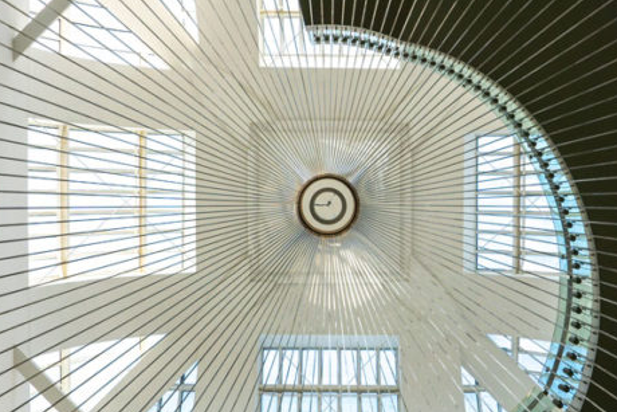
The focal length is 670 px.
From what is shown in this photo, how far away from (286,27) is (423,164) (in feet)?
12.5

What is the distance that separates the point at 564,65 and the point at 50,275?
6223 millimetres

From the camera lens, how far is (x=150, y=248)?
7629 millimetres

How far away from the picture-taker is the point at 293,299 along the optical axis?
5.45 meters

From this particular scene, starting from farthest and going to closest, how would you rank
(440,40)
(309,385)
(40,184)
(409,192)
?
(40,184) → (309,385) → (409,192) → (440,40)

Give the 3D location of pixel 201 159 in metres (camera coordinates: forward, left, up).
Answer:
(6.10, 0.95, 0.42)

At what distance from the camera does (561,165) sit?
307 cm

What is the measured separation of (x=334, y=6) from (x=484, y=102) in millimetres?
920

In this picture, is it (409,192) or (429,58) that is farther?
(409,192)

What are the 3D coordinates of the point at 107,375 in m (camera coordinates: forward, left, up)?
(9.02, 2.65, -2.25)

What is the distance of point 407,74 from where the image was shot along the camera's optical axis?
6.47 meters

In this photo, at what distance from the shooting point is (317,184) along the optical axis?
175 inches

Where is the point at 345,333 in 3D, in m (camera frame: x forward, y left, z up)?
(5.37, -0.31, -1.03)

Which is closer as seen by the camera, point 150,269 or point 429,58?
point 429,58

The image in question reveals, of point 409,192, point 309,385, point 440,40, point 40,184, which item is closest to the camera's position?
point 440,40

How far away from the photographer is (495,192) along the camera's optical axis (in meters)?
3.54

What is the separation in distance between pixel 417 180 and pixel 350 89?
2.34 meters

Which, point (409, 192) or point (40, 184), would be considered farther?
point (40, 184)

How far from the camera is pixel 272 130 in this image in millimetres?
4367

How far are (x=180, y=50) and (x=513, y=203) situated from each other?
13.5ft

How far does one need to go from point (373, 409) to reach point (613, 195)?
4.79 metres

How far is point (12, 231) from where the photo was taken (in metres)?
6.64

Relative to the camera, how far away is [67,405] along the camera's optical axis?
6540 millimetres
